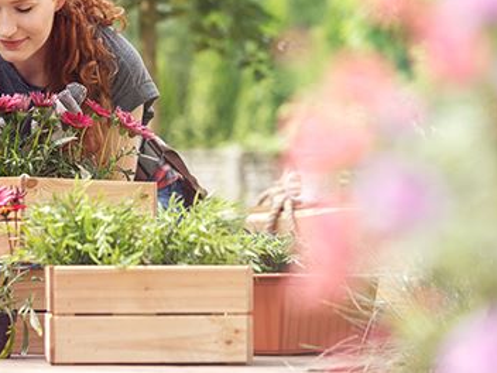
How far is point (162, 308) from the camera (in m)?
3.28
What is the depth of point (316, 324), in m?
3.97
